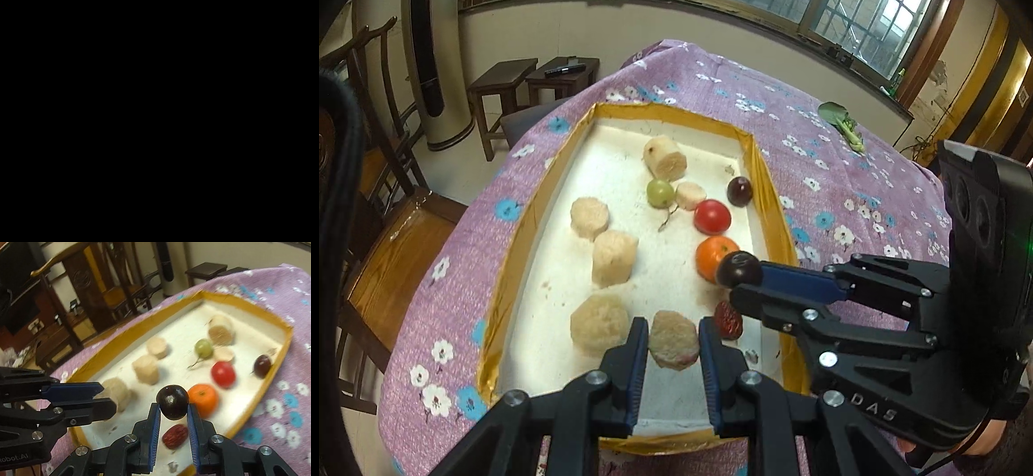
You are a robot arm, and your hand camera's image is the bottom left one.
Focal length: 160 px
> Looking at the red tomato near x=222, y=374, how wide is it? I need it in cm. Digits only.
3.2
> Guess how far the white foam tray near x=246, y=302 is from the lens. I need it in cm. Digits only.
21.8
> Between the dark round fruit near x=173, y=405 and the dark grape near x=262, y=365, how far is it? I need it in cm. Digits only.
12.9
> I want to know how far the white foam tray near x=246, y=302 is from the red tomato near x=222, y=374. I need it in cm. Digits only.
13.2
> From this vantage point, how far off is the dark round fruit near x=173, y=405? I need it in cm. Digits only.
11.6
